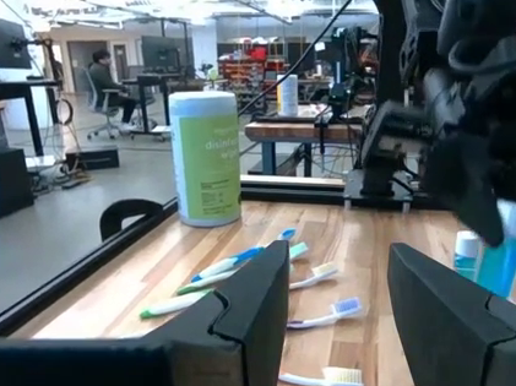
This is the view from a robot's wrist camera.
Prompt: If the picture loses rows of pixels from its top, does the white-capped blue bottle @ (498, 268) outlast the toothbrush @ (340, 378)?
Response: no

Prompt: Viewed upside down, would the toothbrush @ (340, 378) look higher in the photo than the white-capped blue bottle @ (498, 268)?
Response: yes

Prompt: For someone opposite the camera, to bring the white-capped blue bottle @ (498, 268) closer to the toothbrush @ (340, 378), should I say move it to your right or left?
Response: right

Prompt: Is it untrue that the toothbrush @ (340, 378) is not right of the white-capped blue bottle @ (498, 268)?
Response: no

